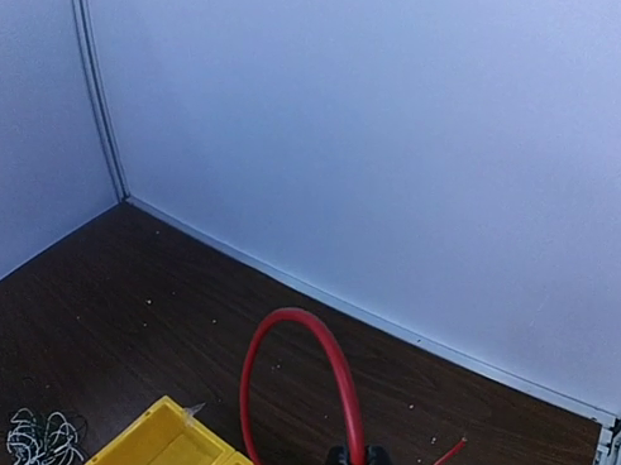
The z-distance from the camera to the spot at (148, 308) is 713 mm.
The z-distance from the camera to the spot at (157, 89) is 757 mm.
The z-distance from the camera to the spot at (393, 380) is 575 mm.
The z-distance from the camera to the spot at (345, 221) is 626 mm.
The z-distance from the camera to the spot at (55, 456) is 471 mm.
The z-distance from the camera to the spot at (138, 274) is 786 mm.
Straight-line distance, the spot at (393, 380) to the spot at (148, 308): 432 mm.
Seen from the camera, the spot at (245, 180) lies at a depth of 720 mm.
